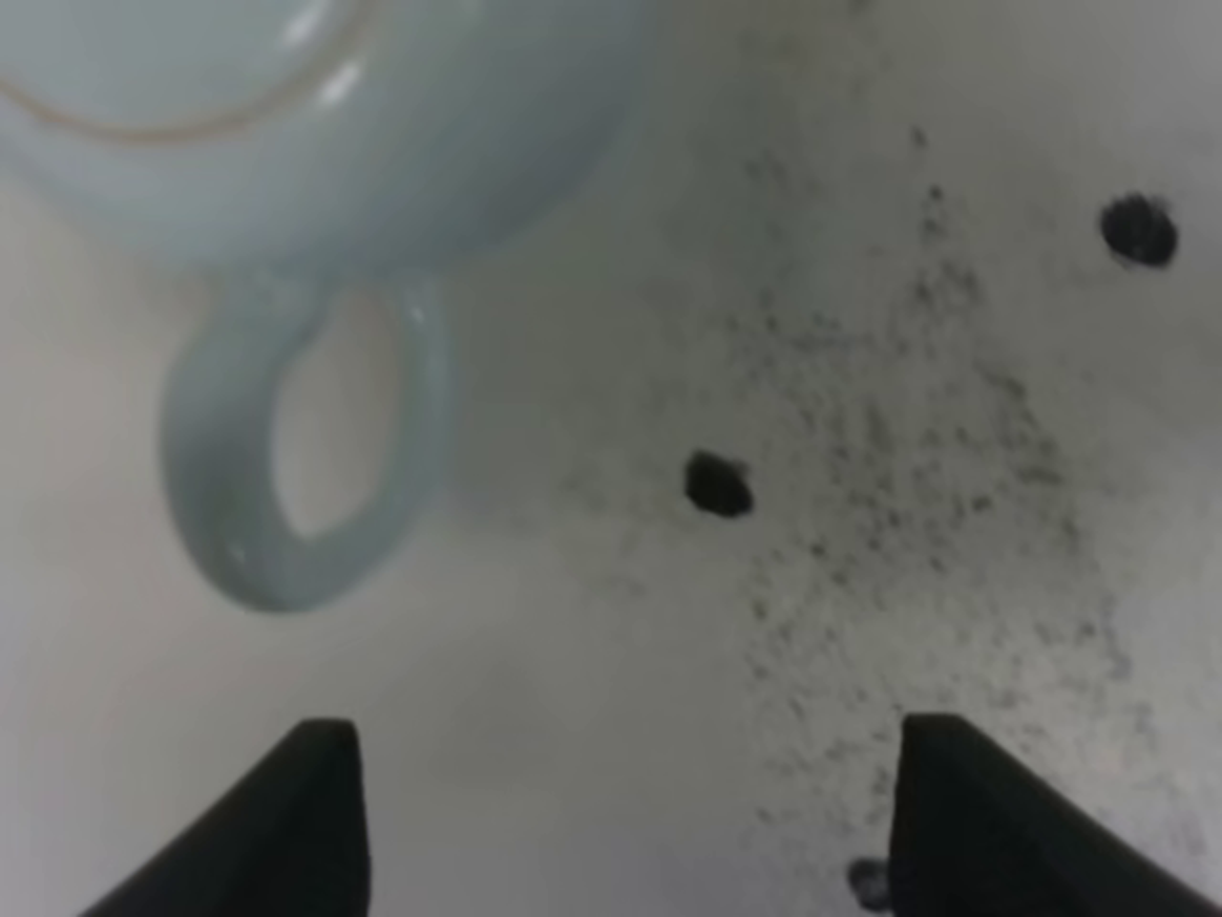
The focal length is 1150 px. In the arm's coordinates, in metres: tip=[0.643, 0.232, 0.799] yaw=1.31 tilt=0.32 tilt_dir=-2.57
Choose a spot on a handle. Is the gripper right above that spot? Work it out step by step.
Handle: at (243, 545)
Spot straight below the gripper: (718, 618)
Offset right in the image ≈ -0.075 m
Offset up in the image ≈ 0.008 m
Image right, in the arm's axes = (cos(yaw), sin(yaw)) = (cos(1.31), sin(1.31)) = (0.258, 0.966)
Image up, in the arm's axes = (-sin(yaw), cos(yaw)) = (-0.966, 0.258)
Move = offset right · image right + offset up · image up = -0.075 · (0.258, 0.966) + 0.008 · (-0.966, 0.258) = (-0.027, -0.070) m
Goal = tip + move = (0.643, 0.232) + (-0.027, -0.070) = (0.616, 0.162) m
Length of the move = √((-0.027)² + (-0.070)²) = 0.075 m
Lined up (within 0.02 m)? 0.075 ≥ 0.02, so no
